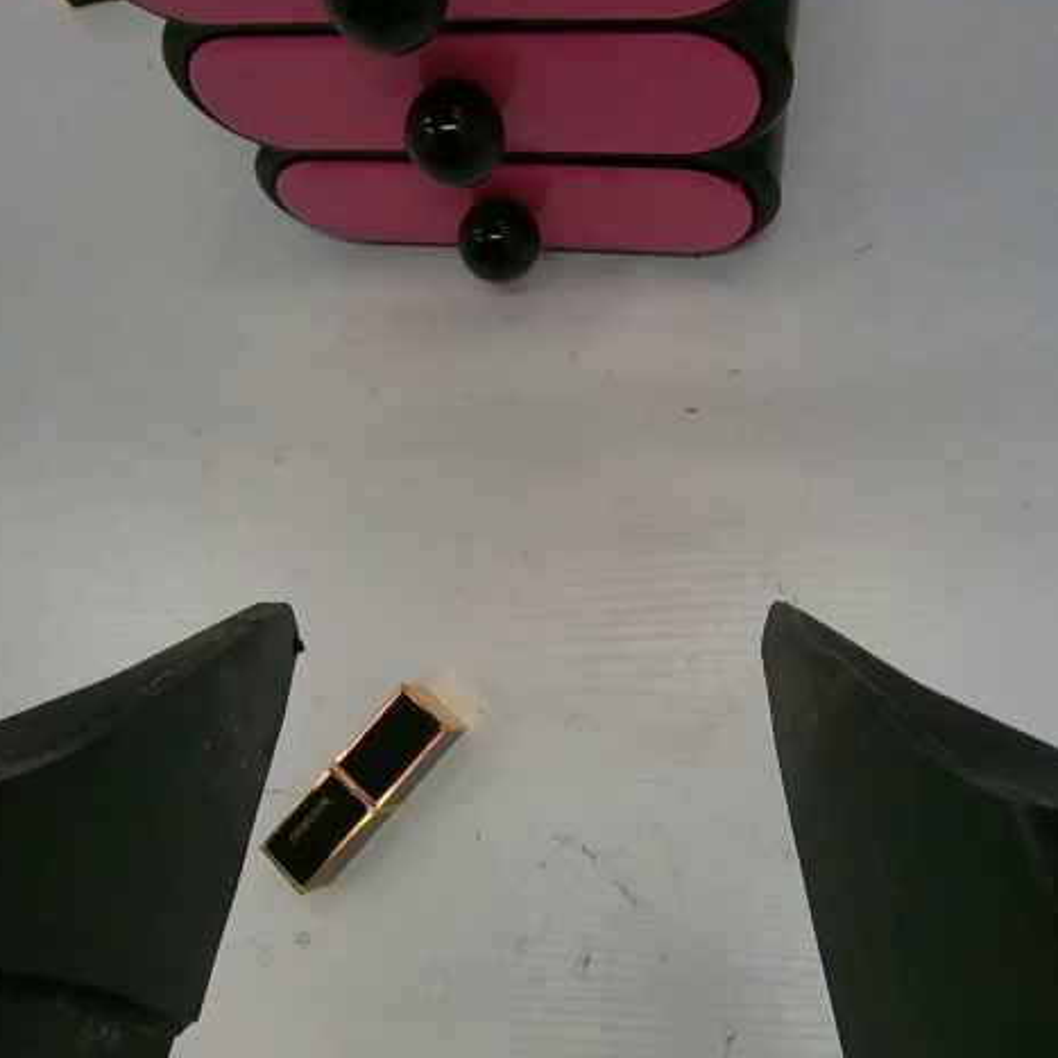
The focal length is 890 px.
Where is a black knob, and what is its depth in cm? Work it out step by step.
Location: (386, 10)
Endpoints: (331, 13), (445, 13)
Size in pixels = 445 - 331 = 114 px
Real size ~ 2.7 cm
Depth = focal length * real size / size in pixels = 890 * 2.7 / 114 = 21.1 cm
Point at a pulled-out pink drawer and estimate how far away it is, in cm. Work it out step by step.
Location: (592, 94)
Endpoints: (196, 95), (762, 92)
Size in pixels = sqrt((762 - 196)**2 + (95 - 92)**2) = 566 px
Real size ~ 17.9 cm
Depth = focal length * real size / size in pixels = 890 * 17.9 / 566 = 28.1 cm
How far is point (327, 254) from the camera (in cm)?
37.5
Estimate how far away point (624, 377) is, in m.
0.339
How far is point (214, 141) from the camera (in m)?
0.399
